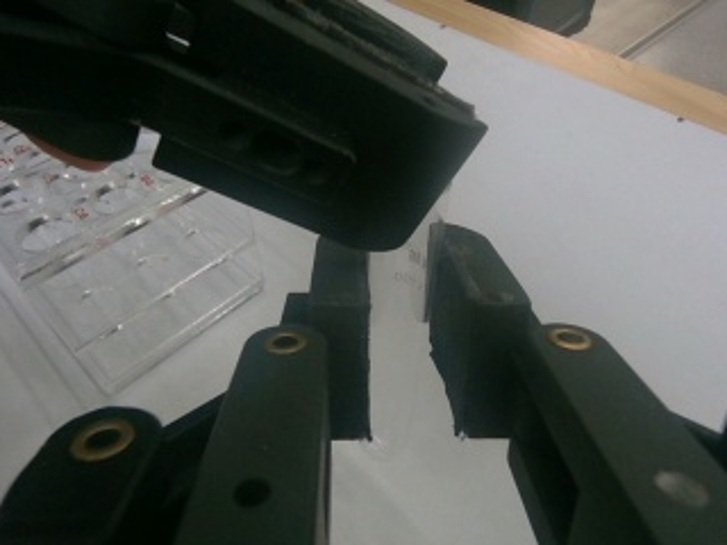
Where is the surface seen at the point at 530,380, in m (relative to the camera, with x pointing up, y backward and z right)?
(-0.016, -0.073, 0.025)

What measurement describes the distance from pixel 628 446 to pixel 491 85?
1.125ft

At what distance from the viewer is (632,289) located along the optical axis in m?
0.23

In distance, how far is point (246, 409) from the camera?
60 millimetres

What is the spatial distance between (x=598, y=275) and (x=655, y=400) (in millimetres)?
194

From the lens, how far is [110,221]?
159mm

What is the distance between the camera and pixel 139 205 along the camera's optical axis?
16.4 centimetres

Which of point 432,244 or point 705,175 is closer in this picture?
point 432,244

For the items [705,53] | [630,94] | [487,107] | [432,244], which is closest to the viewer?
[432,244]

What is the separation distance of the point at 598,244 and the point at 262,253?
0.17m

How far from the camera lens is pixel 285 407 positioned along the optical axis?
61 millimetres

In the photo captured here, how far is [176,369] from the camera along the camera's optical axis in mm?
203

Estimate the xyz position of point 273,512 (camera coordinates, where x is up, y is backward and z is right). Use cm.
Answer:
(-2.3, -4.7, -0.9)

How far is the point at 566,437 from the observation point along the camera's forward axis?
0.200ft

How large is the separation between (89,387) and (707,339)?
0.863ft

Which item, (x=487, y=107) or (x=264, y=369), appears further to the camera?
(x=487, y=107)

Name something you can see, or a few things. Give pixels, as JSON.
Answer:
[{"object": "clear tube", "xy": [400, 298]}, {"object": "clear plastic rack", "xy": [110, 266]}]

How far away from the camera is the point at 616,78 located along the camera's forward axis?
40.6 cm
